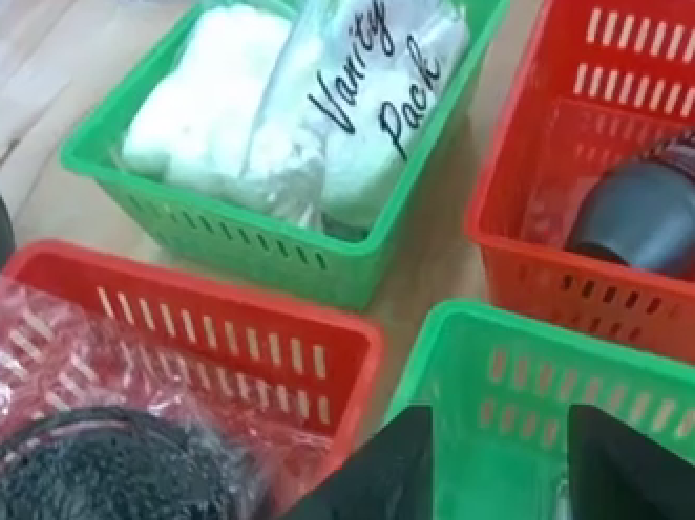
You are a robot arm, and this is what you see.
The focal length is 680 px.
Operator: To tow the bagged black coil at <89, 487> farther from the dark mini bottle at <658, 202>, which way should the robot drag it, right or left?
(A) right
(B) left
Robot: B
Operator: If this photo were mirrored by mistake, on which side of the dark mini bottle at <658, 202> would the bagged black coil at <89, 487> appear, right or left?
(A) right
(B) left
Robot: A
